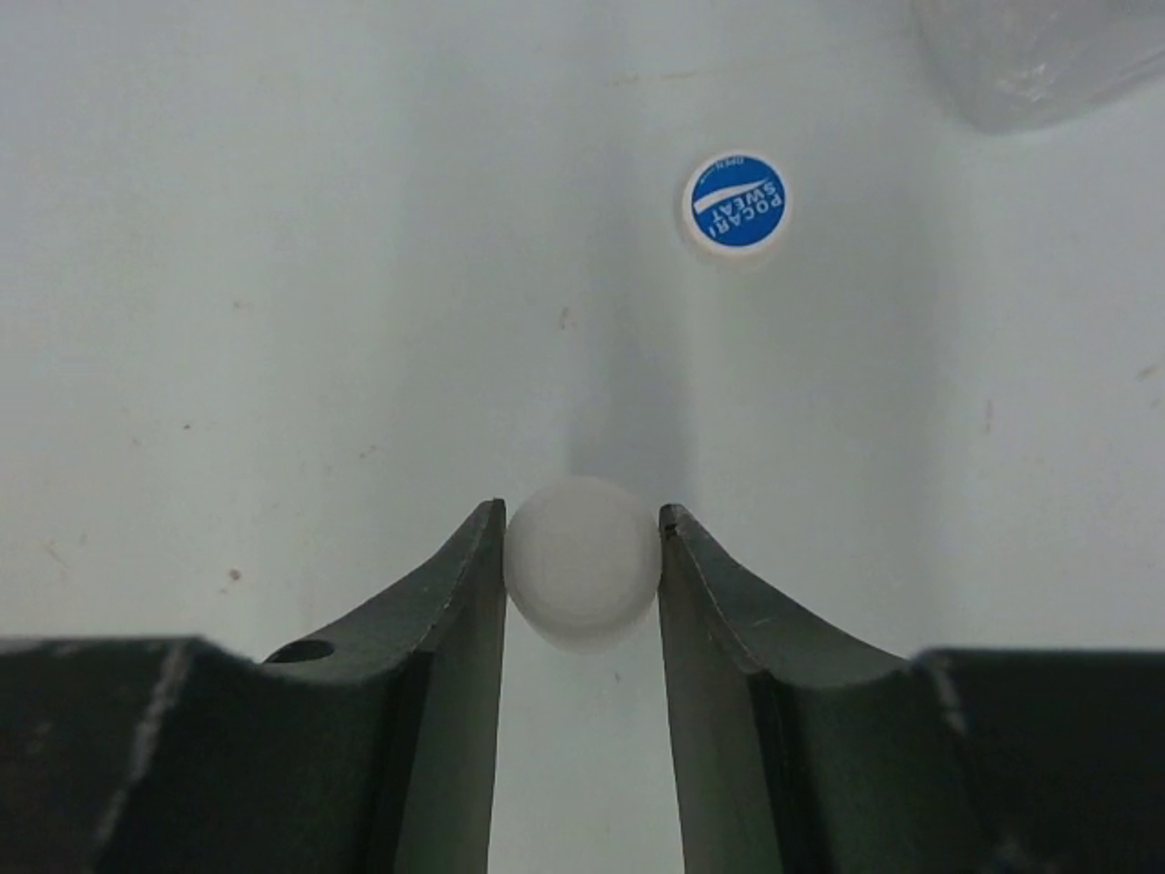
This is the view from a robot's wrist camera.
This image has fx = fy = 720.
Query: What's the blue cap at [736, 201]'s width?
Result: around 2.6 centimeters
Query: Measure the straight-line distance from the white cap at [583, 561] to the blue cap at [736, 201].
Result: around 10.9 centimeters
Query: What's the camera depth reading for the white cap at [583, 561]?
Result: around 13.8 centimeters
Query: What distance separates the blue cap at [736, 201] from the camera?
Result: around 19.0 centimeters
